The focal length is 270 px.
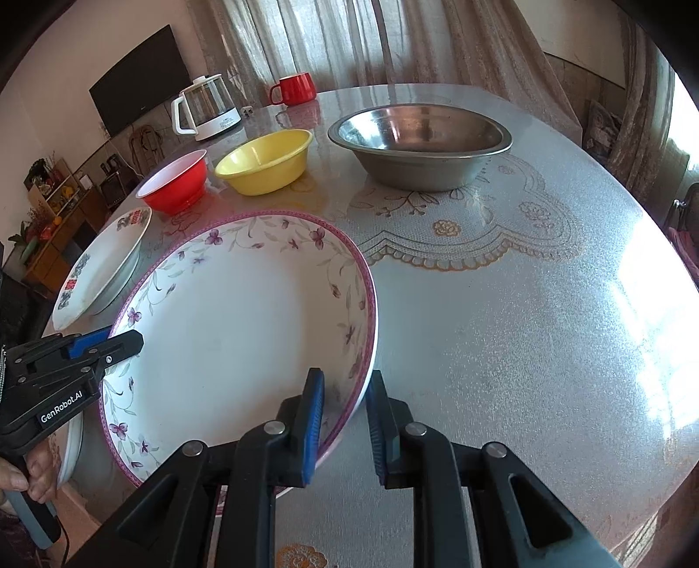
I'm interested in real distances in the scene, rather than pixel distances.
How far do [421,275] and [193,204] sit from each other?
12.08 inches

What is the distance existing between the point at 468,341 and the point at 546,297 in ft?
0.228

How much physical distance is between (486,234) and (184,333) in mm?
236

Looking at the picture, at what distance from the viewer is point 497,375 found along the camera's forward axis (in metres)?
0.121

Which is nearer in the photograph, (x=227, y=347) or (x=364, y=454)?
(x=364, y=454)

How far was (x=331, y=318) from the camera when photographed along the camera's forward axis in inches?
5.80

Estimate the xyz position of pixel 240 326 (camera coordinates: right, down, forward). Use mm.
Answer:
(-70, 27, 161)

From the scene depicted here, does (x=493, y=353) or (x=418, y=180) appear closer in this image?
(x=493, y=353)

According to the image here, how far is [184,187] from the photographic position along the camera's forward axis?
0.902ft

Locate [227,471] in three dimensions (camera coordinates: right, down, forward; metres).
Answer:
(-0.035, 0.053, 0.058)

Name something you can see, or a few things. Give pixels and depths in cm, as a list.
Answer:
- round table (502, 306): 14.6 cm

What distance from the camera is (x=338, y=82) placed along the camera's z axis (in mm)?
1402

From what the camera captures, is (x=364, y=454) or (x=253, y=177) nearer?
(x=364, y=454)

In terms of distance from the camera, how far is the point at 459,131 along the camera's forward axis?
23.8cm

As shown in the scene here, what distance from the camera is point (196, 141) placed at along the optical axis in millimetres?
613

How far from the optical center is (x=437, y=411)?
0.380 feet

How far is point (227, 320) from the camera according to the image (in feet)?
0.541

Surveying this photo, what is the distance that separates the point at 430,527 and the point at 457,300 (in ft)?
0.436
